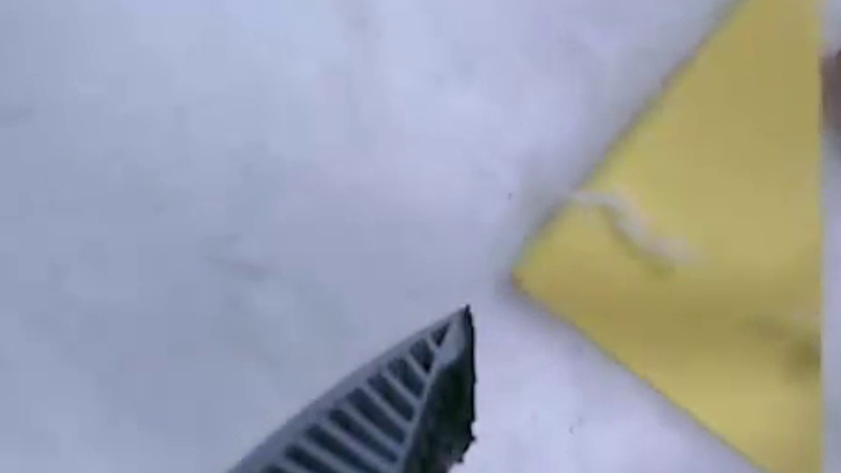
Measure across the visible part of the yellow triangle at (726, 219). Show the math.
Real span ≈ 4.0 cm
Endpoints: (548, 219), (823, 219)
Apparent span = 823 − 548 = 275 px
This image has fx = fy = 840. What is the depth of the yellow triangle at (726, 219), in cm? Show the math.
Distance from the camera = focal length × real span ÷ apparent span = 840 × 4.0 ÷ 275 = 12.2 cm
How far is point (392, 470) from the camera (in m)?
0.096
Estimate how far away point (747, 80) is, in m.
0.116
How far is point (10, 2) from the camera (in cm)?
12.6
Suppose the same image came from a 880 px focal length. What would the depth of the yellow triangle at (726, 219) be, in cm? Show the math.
Distance from the camera = focal length × real span ÷ apparent span = 880 × 4.0 ÷ 275 = 12.8 cm
